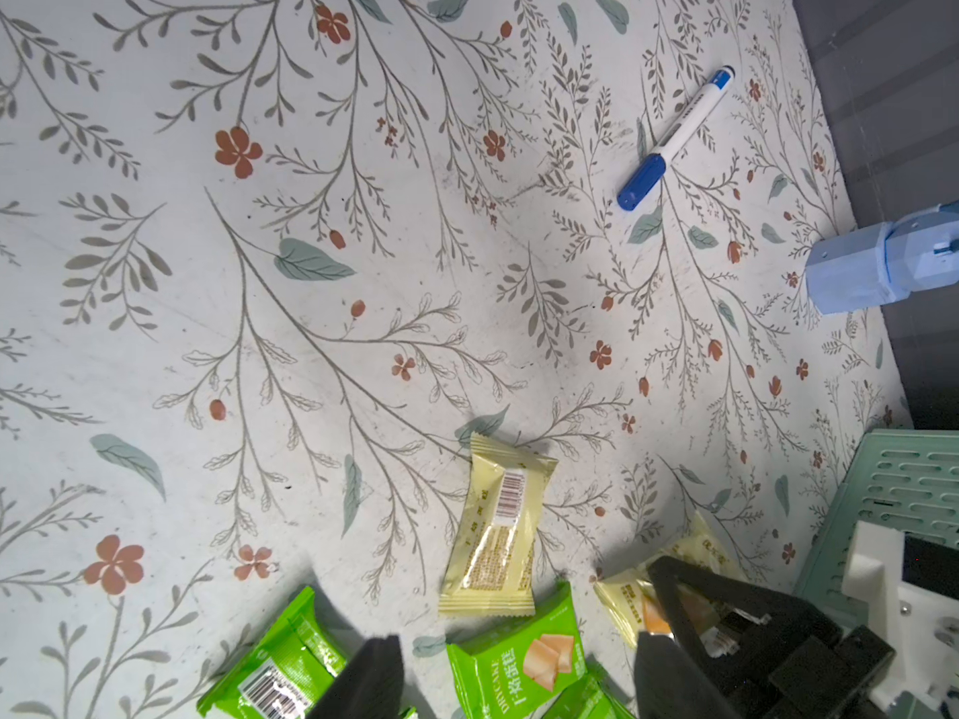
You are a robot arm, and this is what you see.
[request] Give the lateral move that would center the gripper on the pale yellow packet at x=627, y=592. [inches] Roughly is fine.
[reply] 3 inches right
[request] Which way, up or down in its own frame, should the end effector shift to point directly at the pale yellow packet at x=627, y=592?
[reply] down
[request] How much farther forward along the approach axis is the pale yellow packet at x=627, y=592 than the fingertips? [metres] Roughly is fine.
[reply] 0.13 metres
